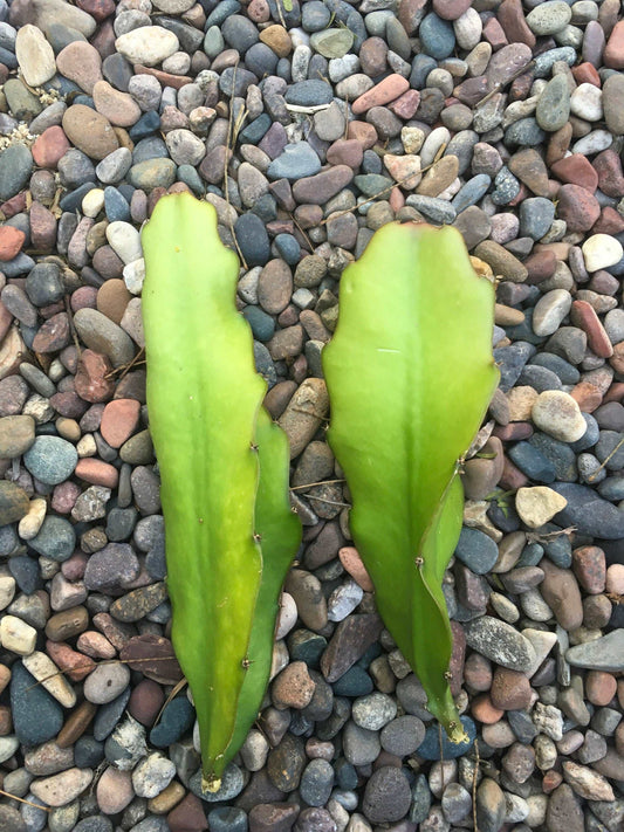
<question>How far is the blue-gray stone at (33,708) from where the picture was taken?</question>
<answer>41.2 centimetres.</answer>
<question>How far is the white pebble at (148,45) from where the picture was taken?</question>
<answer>46.4 centimetres.</answer>
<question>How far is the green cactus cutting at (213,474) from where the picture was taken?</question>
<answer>38.0 centimetres.</answer>
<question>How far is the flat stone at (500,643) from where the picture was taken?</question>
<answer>42.5 centimetres.</answer>
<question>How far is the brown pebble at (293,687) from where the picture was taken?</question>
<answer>41.2 centimetres.</answer>
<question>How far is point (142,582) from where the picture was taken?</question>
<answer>42.5 centimetres.</answer>
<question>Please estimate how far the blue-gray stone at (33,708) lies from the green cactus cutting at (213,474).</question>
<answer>14.9 centimetres.</answer>
